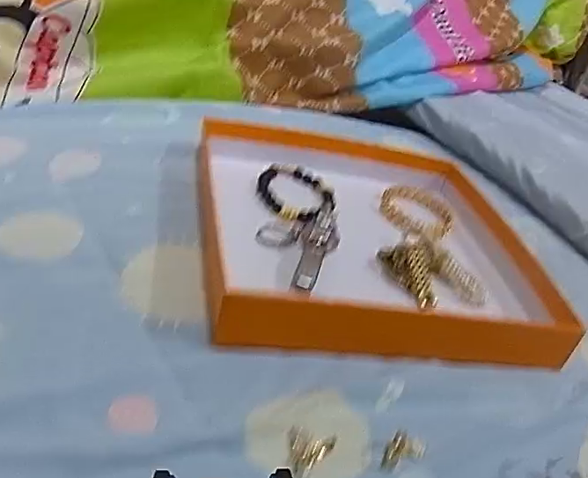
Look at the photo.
which one is more distant the point at (394, 80) or the point at (195, 182)
=> the point at (394, 80)
If you stretched a string from the point at (195, 182) straight to the point at (186, 83), how long would it be? Roughly is fine.
=> 0.16 m
Find the depth of the point at (275, 296). Roughly is fine.
=> 0.22 m
Tell me the distance from the camera to the point at (47, 101). Roughly is fine.
=> 0.41 m
Please tell me the depth of the point at (460, 460) as seen from the camera. Roughly is fine.
=> 0.21 m
camera to the point at (186, 83) distance pls
Roughly is fine.
=> 0.47 m
